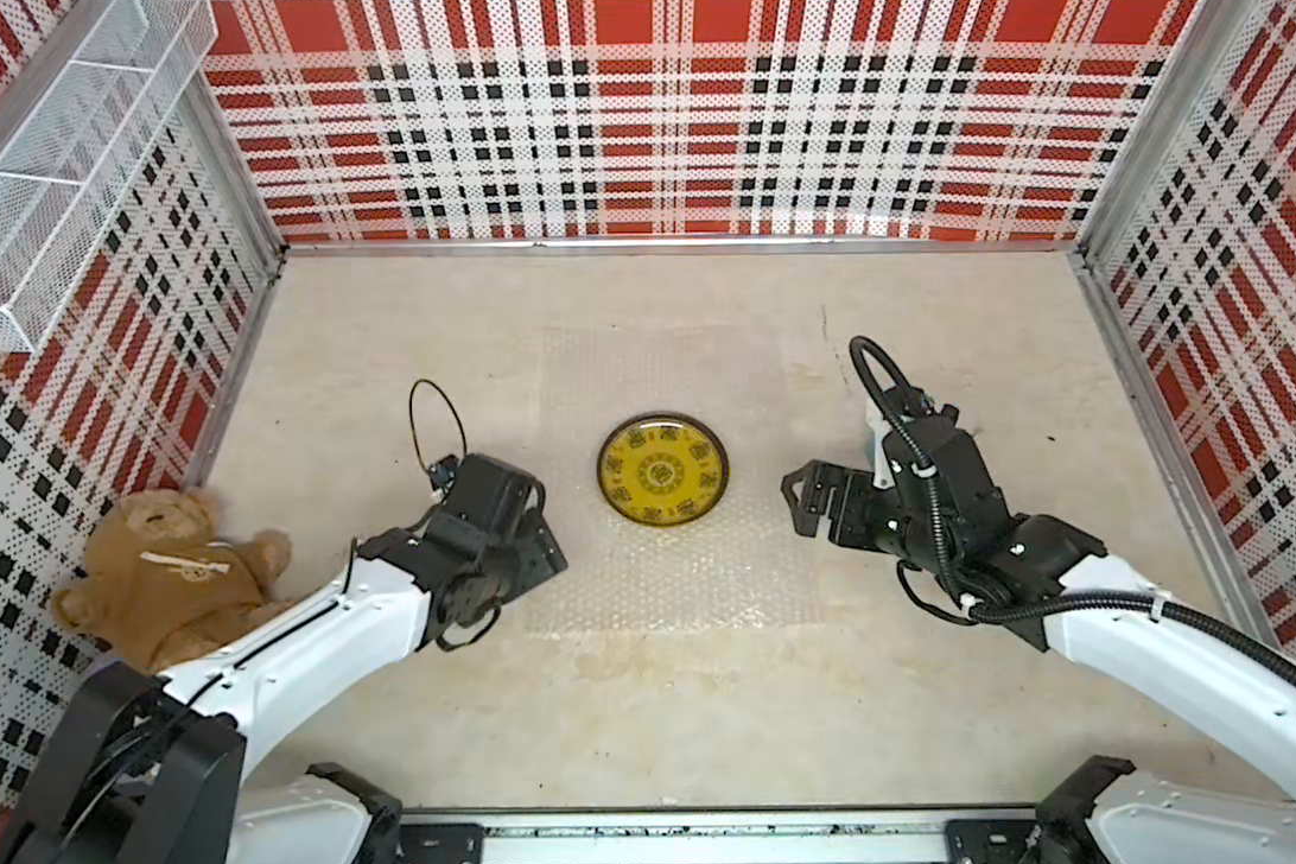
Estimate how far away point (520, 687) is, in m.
0.856
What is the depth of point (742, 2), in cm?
99.7
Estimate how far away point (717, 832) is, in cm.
78.3
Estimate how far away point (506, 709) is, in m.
0.844
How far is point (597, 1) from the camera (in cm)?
99.5
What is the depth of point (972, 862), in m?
0.746
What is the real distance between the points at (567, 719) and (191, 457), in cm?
58.4
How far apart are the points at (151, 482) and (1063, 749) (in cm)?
100.2
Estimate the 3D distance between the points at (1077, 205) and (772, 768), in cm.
87.2
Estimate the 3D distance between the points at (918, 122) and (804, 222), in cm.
21.5
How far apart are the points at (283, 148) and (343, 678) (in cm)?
81.8
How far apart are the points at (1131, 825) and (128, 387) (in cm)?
101.0
